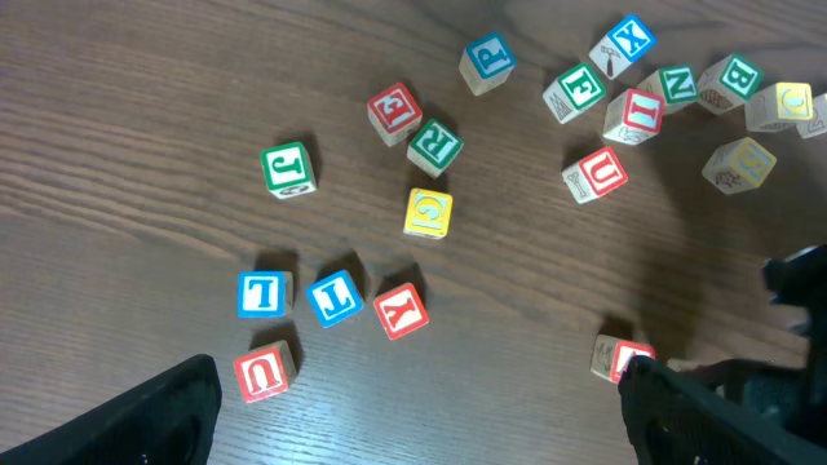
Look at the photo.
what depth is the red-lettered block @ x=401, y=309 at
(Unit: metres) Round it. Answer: Around 0.29 metres.
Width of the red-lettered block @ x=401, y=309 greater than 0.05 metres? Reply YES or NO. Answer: NO
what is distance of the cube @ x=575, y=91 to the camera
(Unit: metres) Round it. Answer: Depth: 0.31 metres.
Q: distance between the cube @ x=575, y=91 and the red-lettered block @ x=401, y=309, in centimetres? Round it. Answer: roughly 20 centimetres
